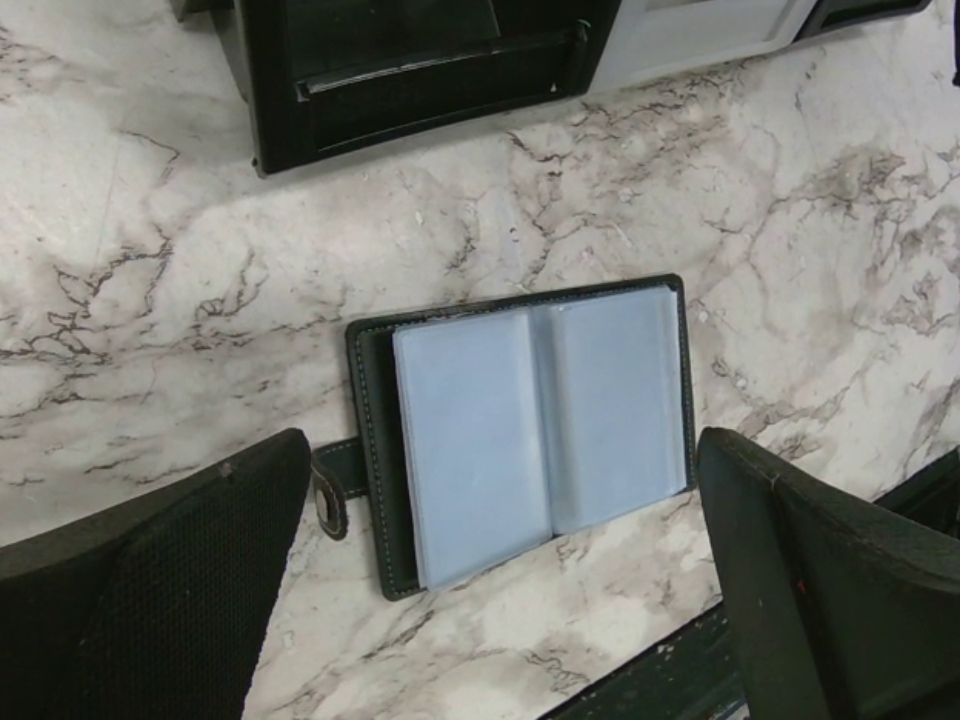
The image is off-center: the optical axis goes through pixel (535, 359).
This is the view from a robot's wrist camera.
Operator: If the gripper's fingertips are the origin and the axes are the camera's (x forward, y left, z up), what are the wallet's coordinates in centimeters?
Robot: 11.1, -0.2, 0.5
